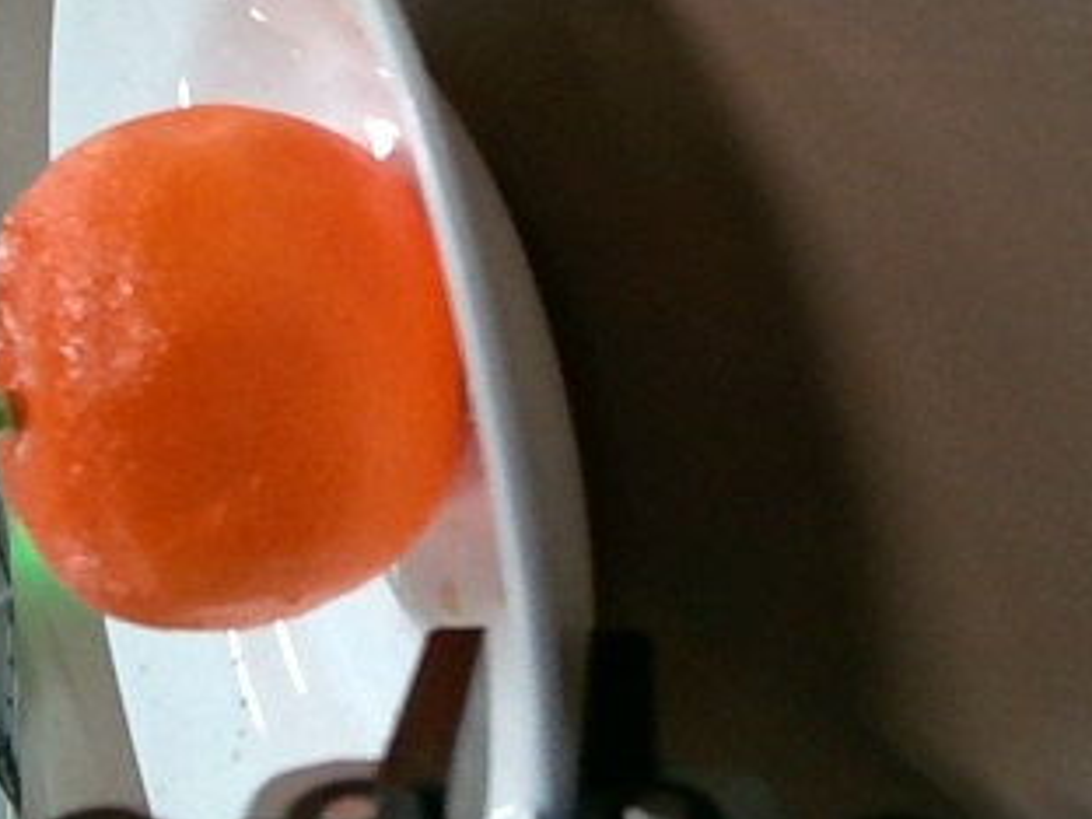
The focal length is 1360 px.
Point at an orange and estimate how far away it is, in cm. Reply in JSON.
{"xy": [218, 337], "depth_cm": 15.5}
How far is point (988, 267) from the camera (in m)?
0.121
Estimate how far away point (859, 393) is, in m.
0.137
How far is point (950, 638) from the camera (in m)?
0.130
